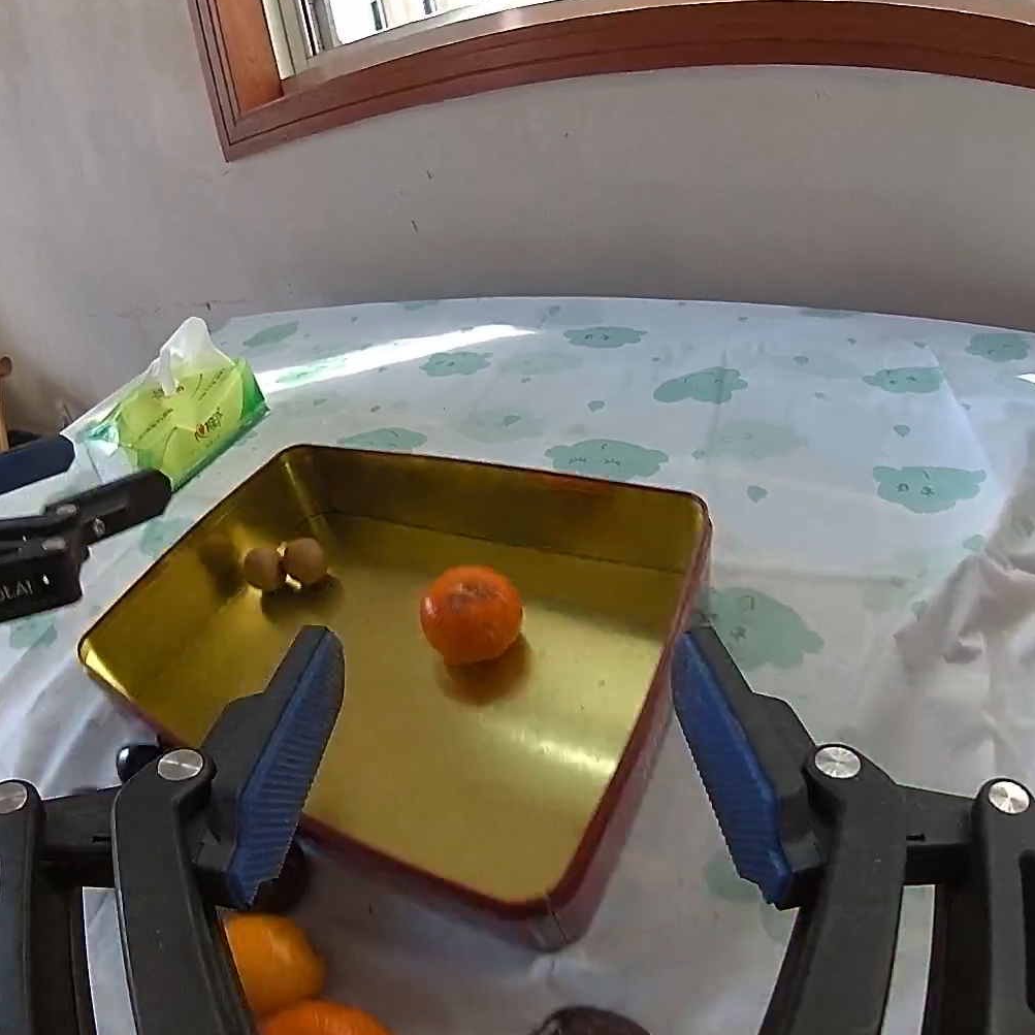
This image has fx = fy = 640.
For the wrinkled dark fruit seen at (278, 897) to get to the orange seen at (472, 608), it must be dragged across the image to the right.
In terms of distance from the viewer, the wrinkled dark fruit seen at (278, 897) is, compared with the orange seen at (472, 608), closer.
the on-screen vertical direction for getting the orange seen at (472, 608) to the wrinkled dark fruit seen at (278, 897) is down
